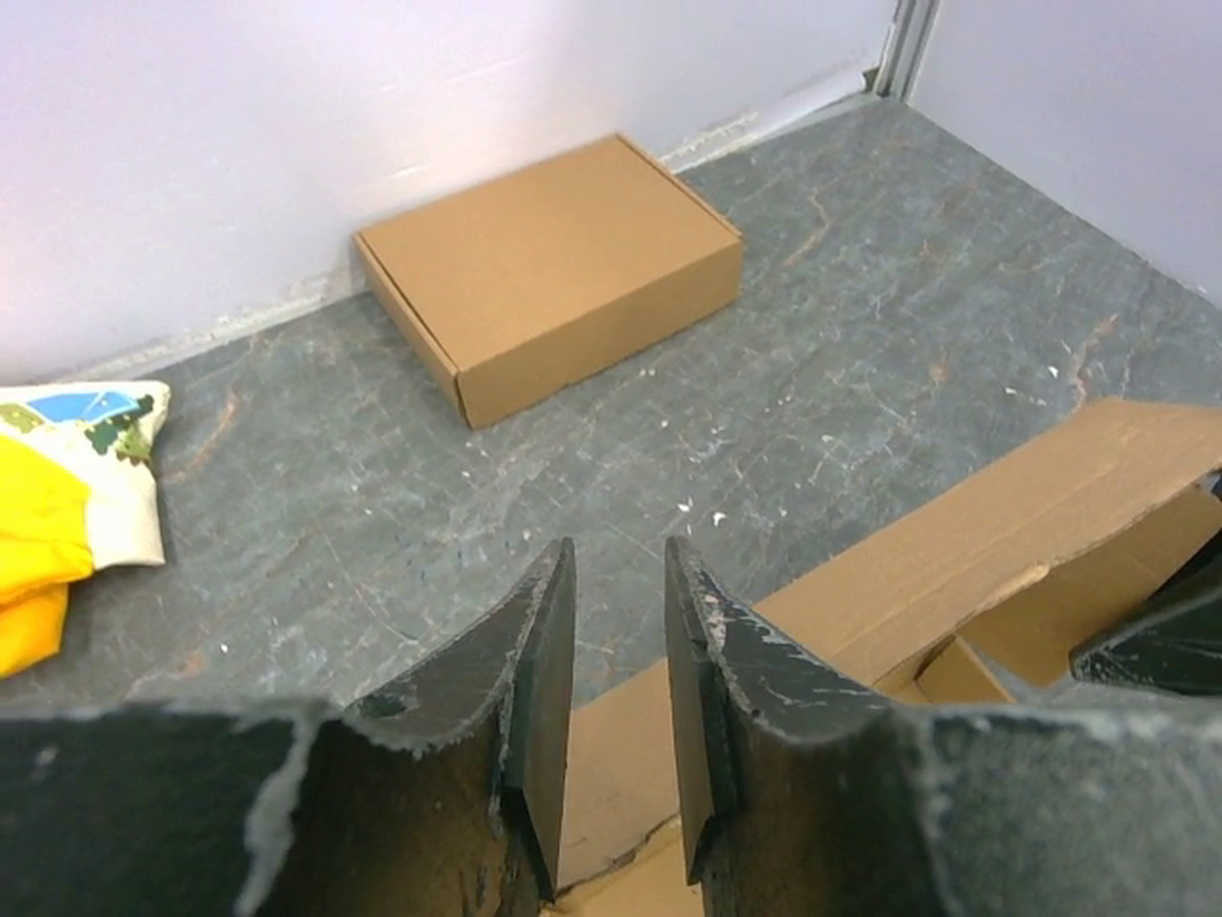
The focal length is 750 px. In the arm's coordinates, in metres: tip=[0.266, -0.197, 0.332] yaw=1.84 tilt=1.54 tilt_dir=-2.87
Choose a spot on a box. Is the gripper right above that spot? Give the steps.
Box: at (524, 281)
Spot straight below the gripper: (617, 853)
Error right in the picture ≈ -0.069 m
Error up in the picture ≈ 0.376 m
Picture right, in the arm's axes = (cos(yaw), sin(yaw)) = (cos(1.84), sin(1.84)) = (-0.266, 0.964)
Picture up, in the arm's axes = (-sin(yaw), cos(yaw)) = (-0.964, -0.266)
Move = error right × picture right + error up × picture up = -0.069 × (-0.266, 0.964) + 0.376 × (-0.964, -0.266) = (-0.344, -0.167) m
Target = tip + move = (0.266, -0.197) + (-0.344, -0.167) = (-0.078, -0.364) m
Distance to move = √((-0.344)² + (-0.167)²) = 0.382 m
Lined up (within 0.02 m)? 0.382 ≥ 0.02, so no
